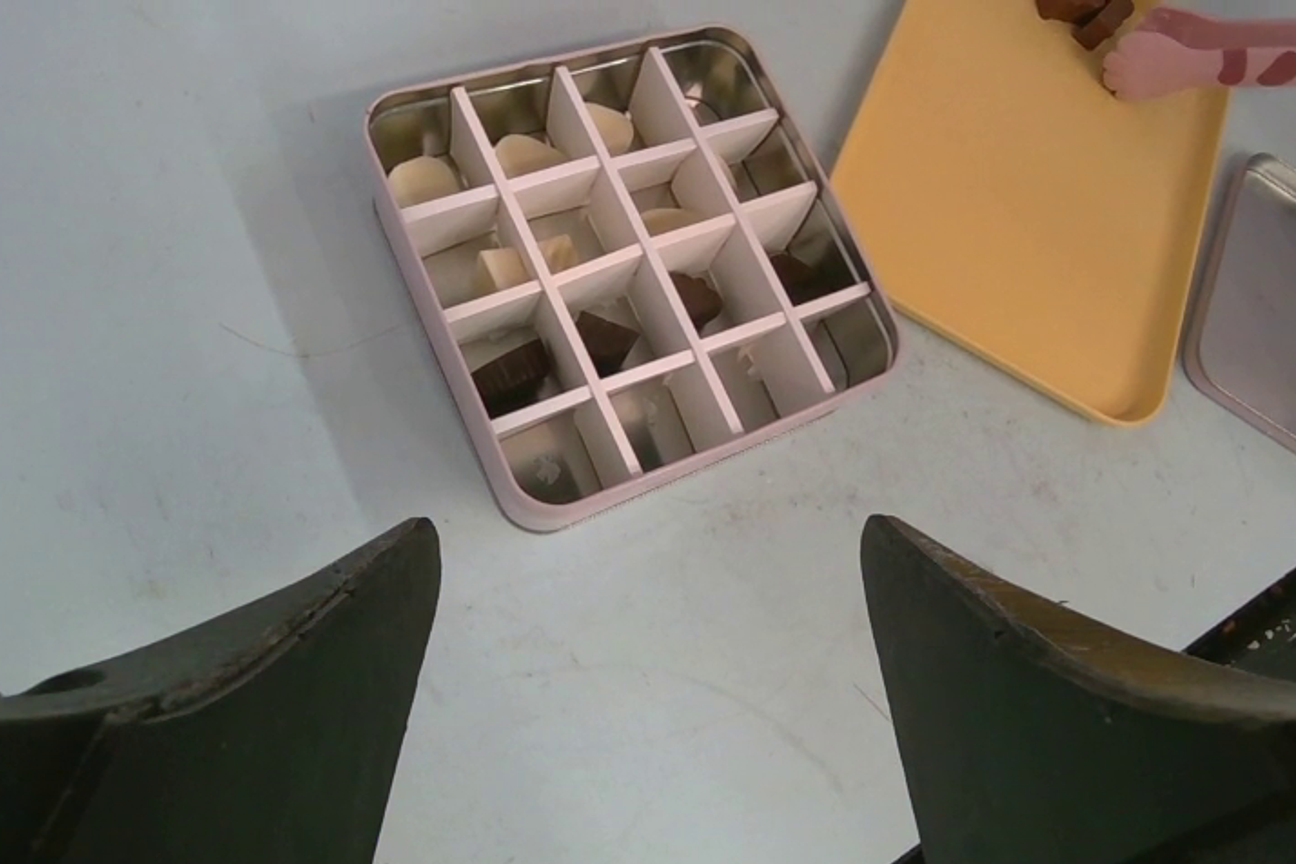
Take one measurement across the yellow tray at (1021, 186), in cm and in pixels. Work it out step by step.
Physical span ≈ 22.0 cm
Edge pixels: (859, 113), (1191, 269)
Span in the image = √((1191 − 859)² + (269 − 113)²) = 367 px
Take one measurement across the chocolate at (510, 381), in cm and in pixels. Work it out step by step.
Physical span ≈ 3.2 cm
Edge pixels: (482, 396), (550, 362)
Span in the image = √((550 − 482)² + (396 − 362)²) = 76 px
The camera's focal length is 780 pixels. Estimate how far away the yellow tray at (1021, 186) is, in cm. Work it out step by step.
Distance = focal length × physical span / span in the image = 780 × 22.0 / 367 = 46.8 cm
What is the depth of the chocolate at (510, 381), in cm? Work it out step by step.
Distance = focal length × physical span / span in the image = 780 × 3.2 / 76 = 32.8 cm
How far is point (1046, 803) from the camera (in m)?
0.08
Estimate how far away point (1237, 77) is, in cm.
43.4
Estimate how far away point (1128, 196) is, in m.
0.47
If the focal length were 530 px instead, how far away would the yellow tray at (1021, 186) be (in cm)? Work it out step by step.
Distance = focal length × physical span / span in the image = 530 × 22.0 / 367 = 31.8 cm
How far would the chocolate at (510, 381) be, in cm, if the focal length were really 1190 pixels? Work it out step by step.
Distance = focal length × physical span / span in the image = 1190 × 3.2 / 76 = 50.1 cm
